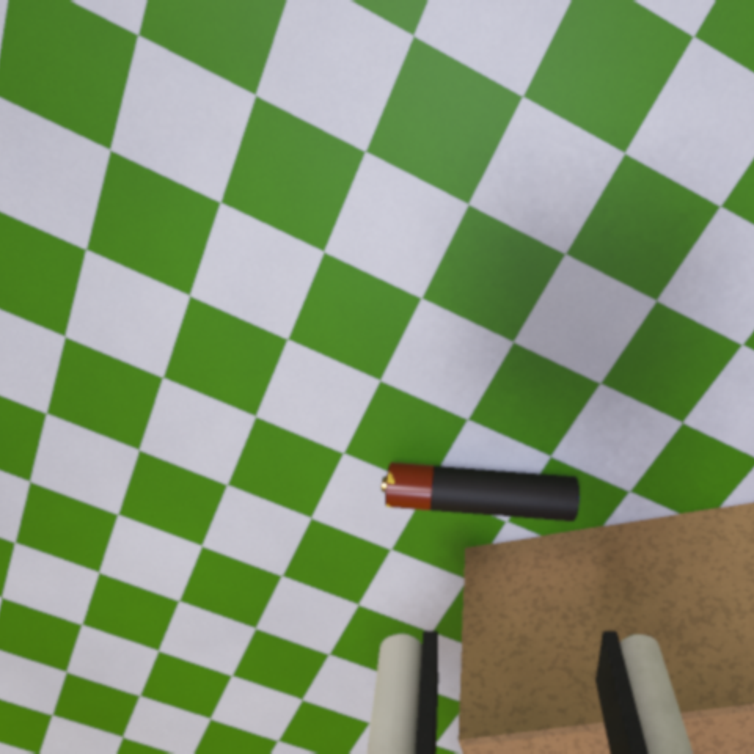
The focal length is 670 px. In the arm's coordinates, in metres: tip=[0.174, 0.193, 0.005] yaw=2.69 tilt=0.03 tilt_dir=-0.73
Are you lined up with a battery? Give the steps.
Battery: pixel (481, 492)
Going straight down, the gripper lands at: (509, 488)
Offset right in the image ≈ -0.006 m
Offset up in the image ≈ -0.001 m
Image right, in the arm's axes = (cos(yaw), sin(yaw)) = (cos(2.69), sin(2.69)) = (-0.900, 0.436)
Image up, in the arm's axes = (-sin(yaw), cos(yaw)) = (-0.436, -0.900)
Move = offset right × image right + offset up × image up = -0.006 × (-0.900, 0.436) + (-0.001) × (-0.436, -0.900) = (0.006, -0.002) m
New position = tip + move = (0.174, 0.193) + (0.006, -0.002) = (0.180, 0.191) m
Length of the move = √(0.006² + (-0.002)²) = 0.006 m
Lined up (within 0.02 m)? 0.006 < 0.02, so yes
